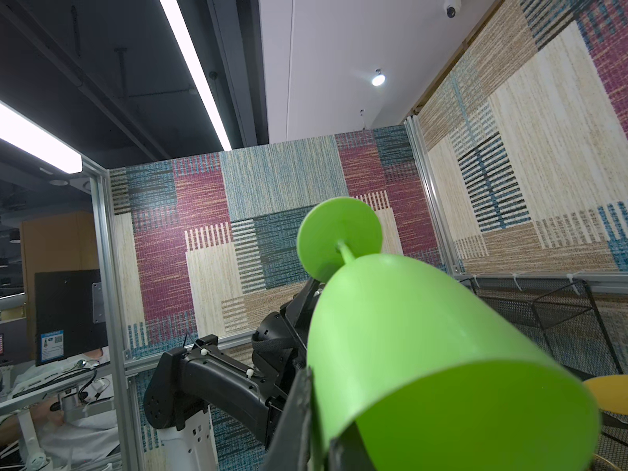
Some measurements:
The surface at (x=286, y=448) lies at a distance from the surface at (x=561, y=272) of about 75 centimeters.
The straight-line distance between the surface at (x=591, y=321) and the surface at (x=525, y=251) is 17 centimeters.
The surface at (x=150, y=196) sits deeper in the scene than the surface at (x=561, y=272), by 22 centimeters.
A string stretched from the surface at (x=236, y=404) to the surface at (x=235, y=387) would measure 2 centimeters.
